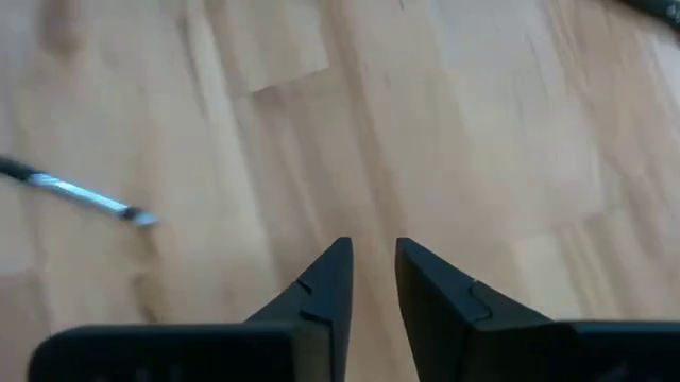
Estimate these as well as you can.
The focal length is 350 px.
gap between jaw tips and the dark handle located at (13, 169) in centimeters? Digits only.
15.5
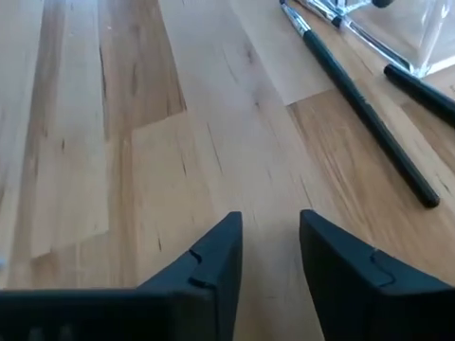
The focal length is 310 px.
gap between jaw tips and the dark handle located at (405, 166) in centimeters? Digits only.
5.4
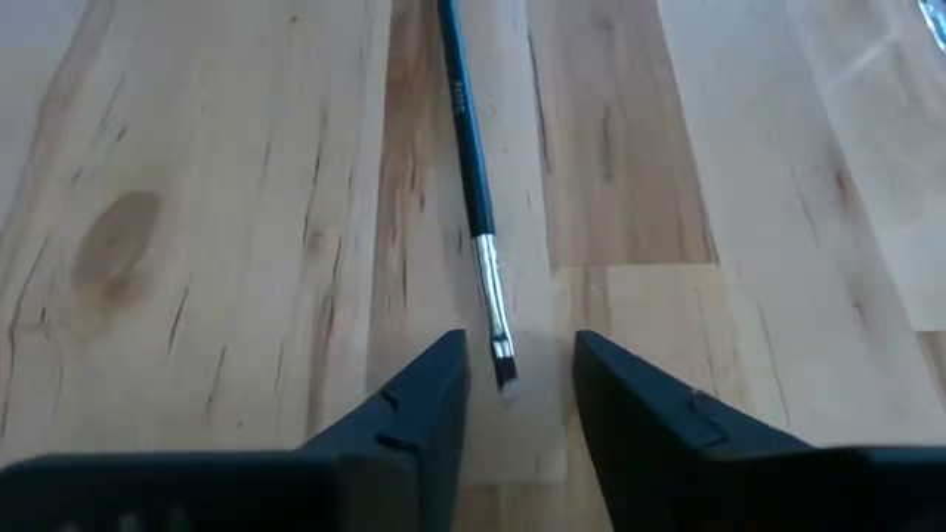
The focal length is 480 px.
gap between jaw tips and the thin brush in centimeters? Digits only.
6.6
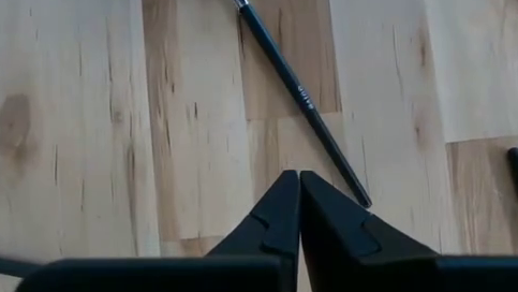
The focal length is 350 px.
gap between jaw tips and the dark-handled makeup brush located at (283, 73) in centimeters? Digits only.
6.5
